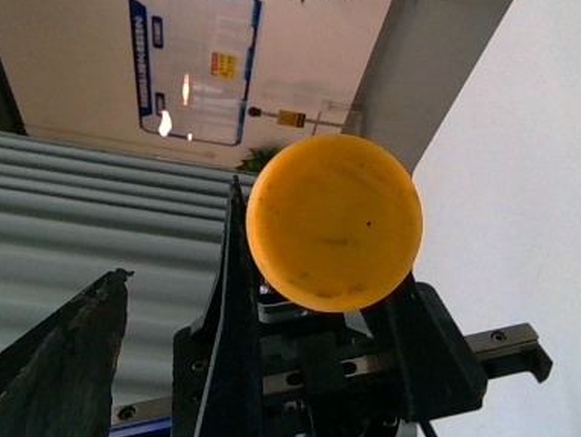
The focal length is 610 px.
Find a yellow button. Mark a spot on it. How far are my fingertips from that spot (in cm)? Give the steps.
Where the fingertips would meet: at (366, 291), depth ≈ 10.0 cm
Yellow button: at (333, 207), depth ≈ 12.9 cm
Forward = object depth - fingertip depth = 12.9 - 10.0 = 2.9 cm
Right of the fingertips ≈ -0.5 cm
Down from the fingertips ≈ -1.1 cm
Distance = √(forward² + right² + down²) = √(2.9² + (-0.5)² + (-1.1)²) = 3.1 cm
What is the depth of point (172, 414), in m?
0.19
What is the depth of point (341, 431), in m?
0.19
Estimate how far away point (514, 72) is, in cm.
60.3
